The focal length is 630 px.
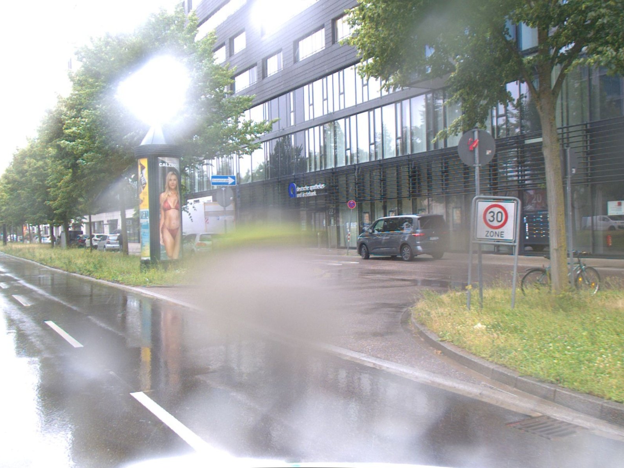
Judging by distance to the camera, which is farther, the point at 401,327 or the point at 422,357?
the point at 401,327

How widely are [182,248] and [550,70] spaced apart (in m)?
15.1

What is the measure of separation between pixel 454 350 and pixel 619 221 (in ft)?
67.7

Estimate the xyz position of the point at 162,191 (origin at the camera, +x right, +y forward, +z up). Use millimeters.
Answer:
(-5224, 21839, 1424)

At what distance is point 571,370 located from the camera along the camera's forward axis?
603 centimetres

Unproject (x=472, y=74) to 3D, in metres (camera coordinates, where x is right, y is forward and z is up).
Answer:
(2.90, 11.44, 2.75)

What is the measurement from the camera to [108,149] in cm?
2600

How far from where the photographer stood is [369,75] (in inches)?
426

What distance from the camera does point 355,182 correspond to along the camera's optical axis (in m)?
32.8

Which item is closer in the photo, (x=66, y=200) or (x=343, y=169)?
(x=343, y=169)

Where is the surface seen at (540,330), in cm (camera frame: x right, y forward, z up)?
(286, 793, -115)

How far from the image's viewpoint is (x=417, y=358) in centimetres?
760

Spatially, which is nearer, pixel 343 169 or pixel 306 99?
pixel 343 169

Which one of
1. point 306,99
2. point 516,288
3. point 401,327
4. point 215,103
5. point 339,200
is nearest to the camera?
point 401,327

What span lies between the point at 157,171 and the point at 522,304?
48.4ft

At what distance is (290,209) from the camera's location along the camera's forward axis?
47.8m

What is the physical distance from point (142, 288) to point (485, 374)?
1264 cm

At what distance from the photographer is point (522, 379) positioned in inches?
242

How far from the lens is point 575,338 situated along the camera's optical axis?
713 centimetres

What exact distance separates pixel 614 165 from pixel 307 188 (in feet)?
71.5

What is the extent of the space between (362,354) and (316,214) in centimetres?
3602

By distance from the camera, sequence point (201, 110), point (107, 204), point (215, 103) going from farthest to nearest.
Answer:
point (107, 204) → point (201, 110) → point (215, 103)

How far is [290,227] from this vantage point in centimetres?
4775
